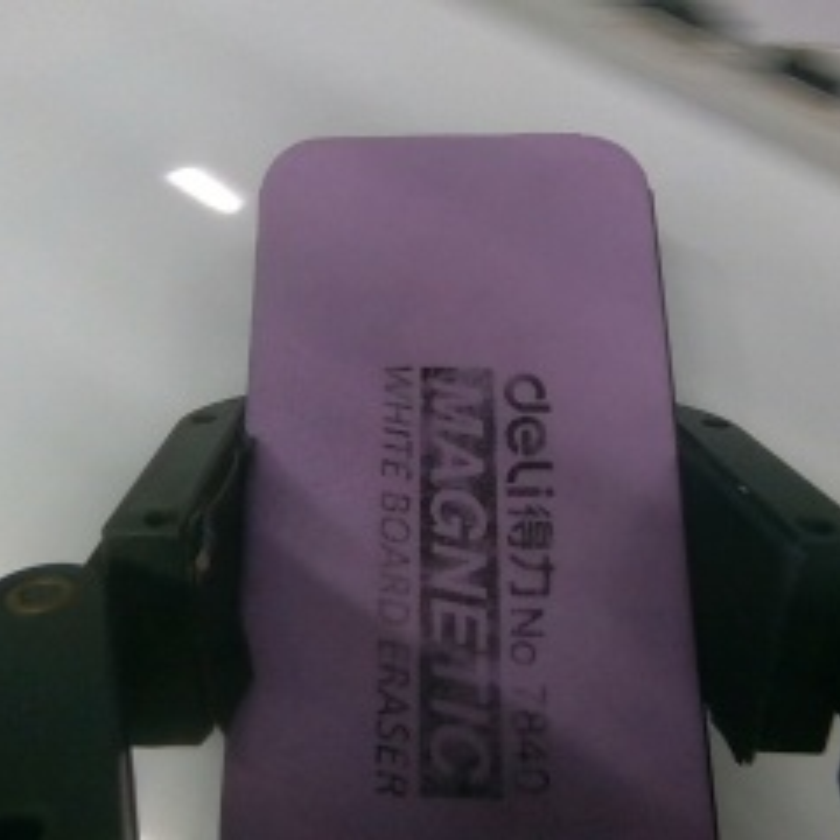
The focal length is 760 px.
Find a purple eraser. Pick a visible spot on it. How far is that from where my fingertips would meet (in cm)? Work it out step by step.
Where the fingertips would meet: pixel (433, 463), depth ~ 11.2 cm
Purple eraser: pixel (470, 708), depth ~ 7.4 cm
Forward = object depth - fingertip depth = 7.4 - 11.2 = -3.8 cm
Right of the fingertips ~ 0.1 cm
Down from the fingertips ~ 2.1 cm
Total distance = sqrt(forward**2 + right**2 + down**2) = sqrt((-3.8)**2 + 0.1**2 + 2.1**2) = 4.3 cm
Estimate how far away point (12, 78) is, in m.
0.139
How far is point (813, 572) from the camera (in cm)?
6.5
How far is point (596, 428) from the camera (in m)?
0.080
